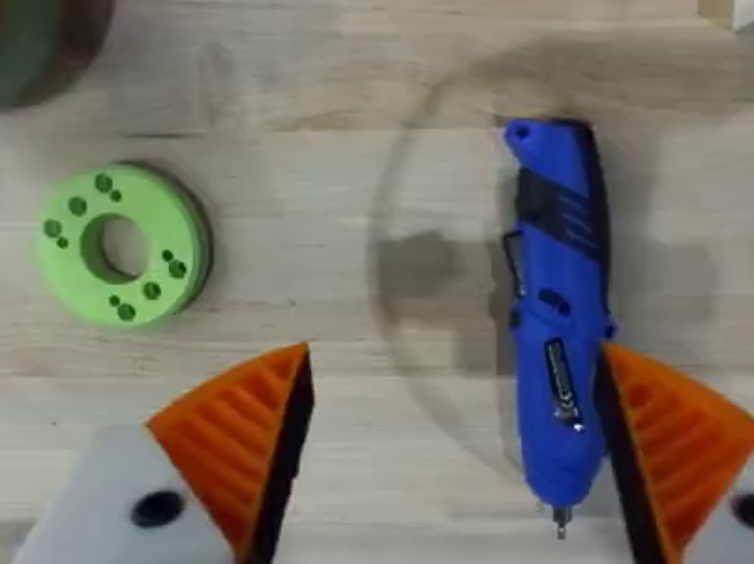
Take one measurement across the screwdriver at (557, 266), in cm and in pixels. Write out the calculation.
True size ≈ 20.7 cm
Edge pixels: (550, 120), (570, 515)
Size in the image = √((570 - 550)² + (515 - 120)²) = 396 px
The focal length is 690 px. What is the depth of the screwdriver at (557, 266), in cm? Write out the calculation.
Distance from the camera = focal length · true size / size in the image = 690 · 20.7 / 396 = 36.1 cm
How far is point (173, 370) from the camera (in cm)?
40.1
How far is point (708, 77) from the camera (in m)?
0.35
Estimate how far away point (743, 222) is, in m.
0.37
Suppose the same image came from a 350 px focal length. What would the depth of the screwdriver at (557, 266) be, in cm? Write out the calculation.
Distance from the camera = focal length · true size / size in the image = 350 · 20.7 / 396 = 18.3 cm
